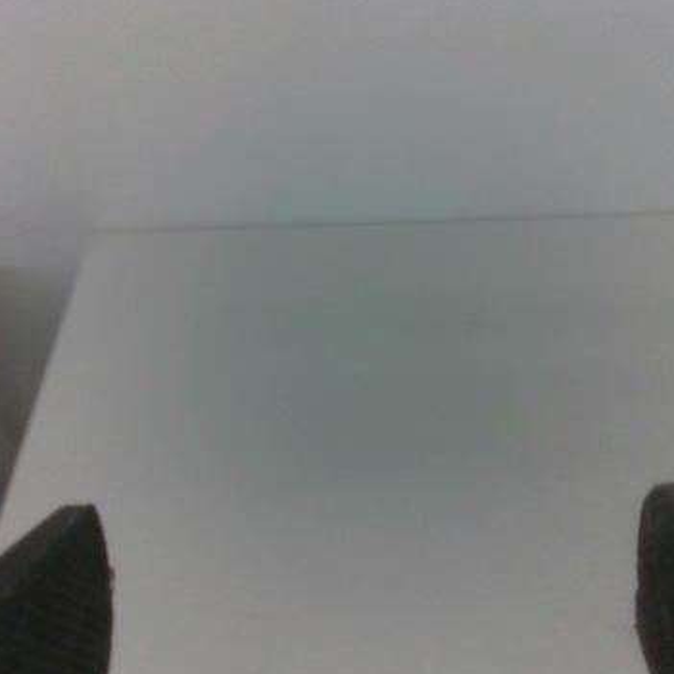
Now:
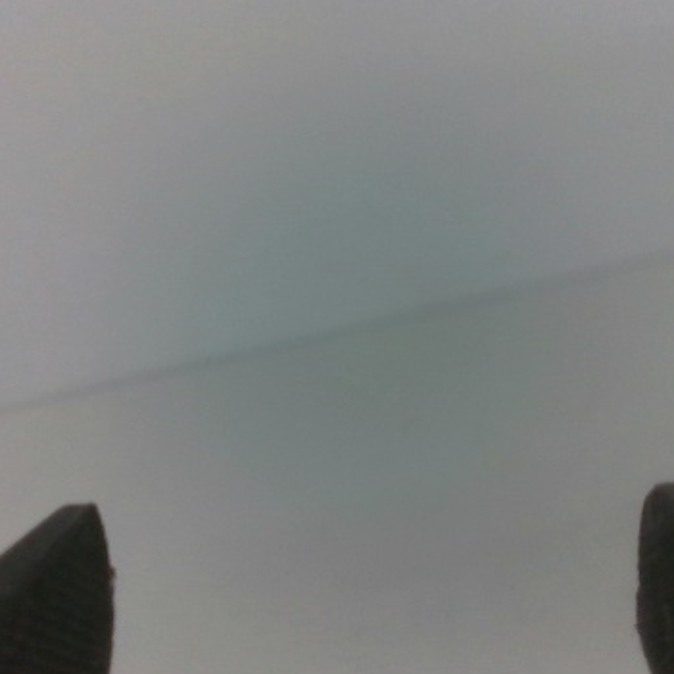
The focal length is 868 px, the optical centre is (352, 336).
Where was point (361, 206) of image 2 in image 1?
[475, 107]
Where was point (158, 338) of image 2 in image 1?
[257, 193]
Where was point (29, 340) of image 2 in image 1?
[141, 173]
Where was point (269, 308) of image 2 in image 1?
[366, 185]
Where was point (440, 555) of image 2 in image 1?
[483, 454]
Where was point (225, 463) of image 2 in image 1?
[304, 327]
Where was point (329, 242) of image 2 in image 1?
[435, 135]
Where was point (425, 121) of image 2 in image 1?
[556, 37]
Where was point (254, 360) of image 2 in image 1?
[342, 230]
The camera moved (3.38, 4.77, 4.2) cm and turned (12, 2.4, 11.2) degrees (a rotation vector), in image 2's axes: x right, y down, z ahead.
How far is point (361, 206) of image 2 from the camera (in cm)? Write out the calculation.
Match in image 1: (475, 107)
Lens distortion: small
Corrected for the turn = (475, 107) rotated by (-12, -2.4, -11.2) degrees = (407, 278)
Parallax in y = 278 - 206 = 72 px
Pixels from centre = 278 - 336 = -58 px
Depth = (focal length * move down - pixels from centre * move ahead) / parallax = (868 * 4.77 - (-58) * 4.2) / 72 = (4140.36 - (-243.6)) / 72 = 4383.96 / 72 = 60.9 cm
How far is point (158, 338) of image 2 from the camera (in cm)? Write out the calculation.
Match in image 1: (257, 193)
Lens distortion: small
Corrected for the turn = (257, 193) rotated by (-12, -2.4, -11.2) degrees = (213, 399)
Parallax in y = 399 - 338 = 61 px
Pixels from centre = 399 - 336 = 63 px
Depth = (focal length * move down - pixels from centre * move ahead) / parallax = (868 * 4.77 - 63 * 4.2) / 61 = (4140.36 - 264.6) / 61 = 3875.76 / 61 = 63.5 cm
